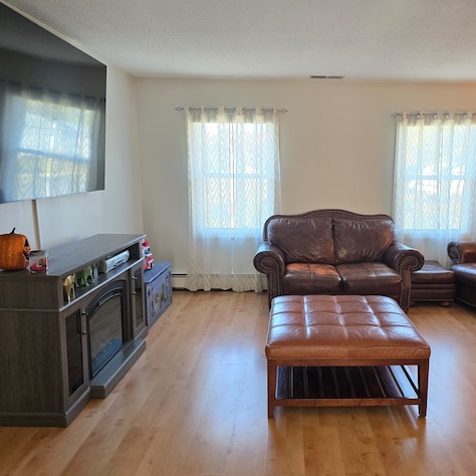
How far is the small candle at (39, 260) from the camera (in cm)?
233.8
